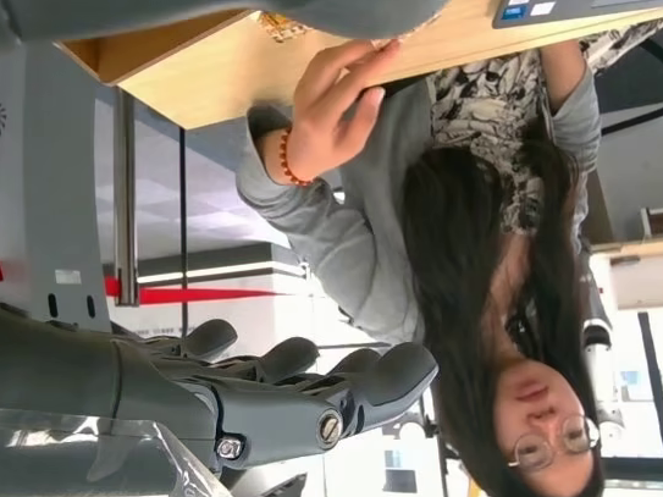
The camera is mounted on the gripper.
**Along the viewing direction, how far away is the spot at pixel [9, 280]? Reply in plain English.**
The depth is 100.3 cm.

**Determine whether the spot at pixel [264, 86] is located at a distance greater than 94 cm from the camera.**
no

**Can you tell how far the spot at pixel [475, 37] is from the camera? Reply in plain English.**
About 50.1 cm from the camera.

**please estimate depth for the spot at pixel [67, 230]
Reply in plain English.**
It's about 107.7 cm away.

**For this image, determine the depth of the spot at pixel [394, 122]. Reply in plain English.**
It's 72.2 cm away.

